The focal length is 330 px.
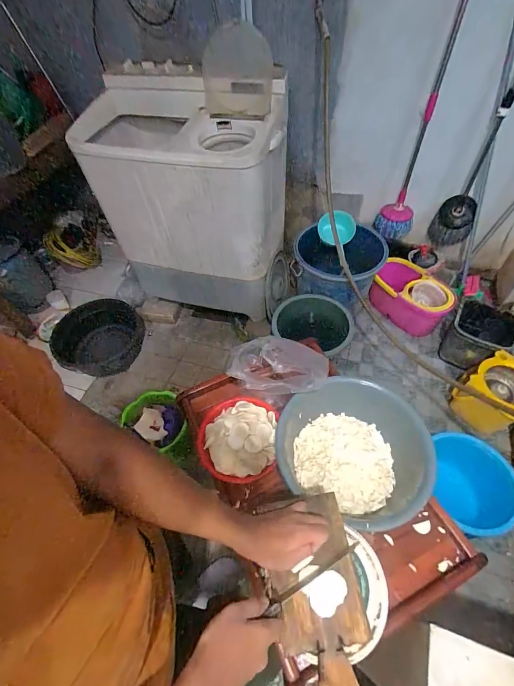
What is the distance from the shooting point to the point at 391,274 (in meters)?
1.735

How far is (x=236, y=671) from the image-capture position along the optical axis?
0.351 metres

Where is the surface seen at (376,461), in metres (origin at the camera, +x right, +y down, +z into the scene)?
(0.266, 0.264, 0.726)

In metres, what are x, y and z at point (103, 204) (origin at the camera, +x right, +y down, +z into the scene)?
(-0.607, -0.549, 1.289)

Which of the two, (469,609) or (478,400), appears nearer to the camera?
(469,609)

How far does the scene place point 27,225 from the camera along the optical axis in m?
1.767

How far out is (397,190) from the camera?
2194mm

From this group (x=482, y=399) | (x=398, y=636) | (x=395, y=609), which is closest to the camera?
(x=395, y=609)

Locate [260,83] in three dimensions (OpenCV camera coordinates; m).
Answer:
(0.011, -0.825, 1.038)

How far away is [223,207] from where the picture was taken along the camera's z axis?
1142 mm

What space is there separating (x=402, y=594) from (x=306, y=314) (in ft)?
3.348

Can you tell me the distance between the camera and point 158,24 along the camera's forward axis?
112.8 cm

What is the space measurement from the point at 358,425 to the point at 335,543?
322mm

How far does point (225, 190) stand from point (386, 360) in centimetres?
116.2

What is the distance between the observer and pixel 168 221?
1.264 metres

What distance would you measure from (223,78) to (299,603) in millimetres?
1397

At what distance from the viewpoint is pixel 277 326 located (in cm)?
143.6

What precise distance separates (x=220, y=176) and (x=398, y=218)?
3.493ft

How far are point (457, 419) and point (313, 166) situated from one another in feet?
4.559

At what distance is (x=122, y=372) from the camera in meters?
1.607

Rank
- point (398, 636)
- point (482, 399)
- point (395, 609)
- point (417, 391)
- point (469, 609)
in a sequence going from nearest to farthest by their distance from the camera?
point (395, 609) < point (398, 636) < point (469, 609) < point (482, 399) < point (417, 391)

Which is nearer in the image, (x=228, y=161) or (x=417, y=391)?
(x=228, y=161)

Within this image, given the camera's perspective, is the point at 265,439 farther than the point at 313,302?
No
